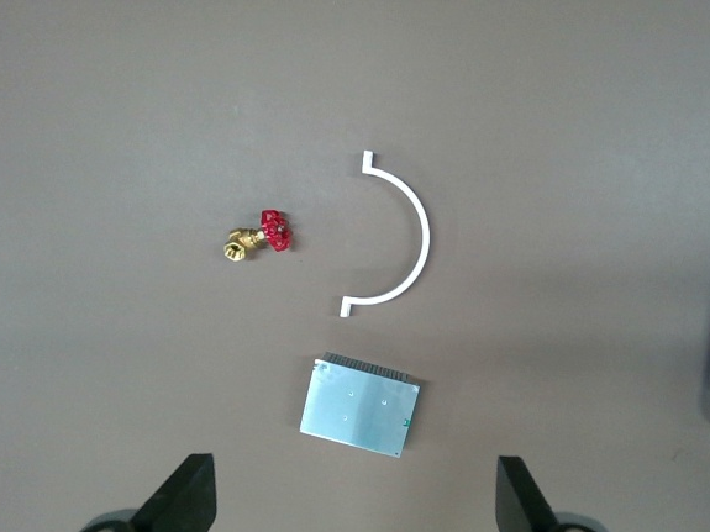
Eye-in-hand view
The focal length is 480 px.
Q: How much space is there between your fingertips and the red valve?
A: 42.9 cm.
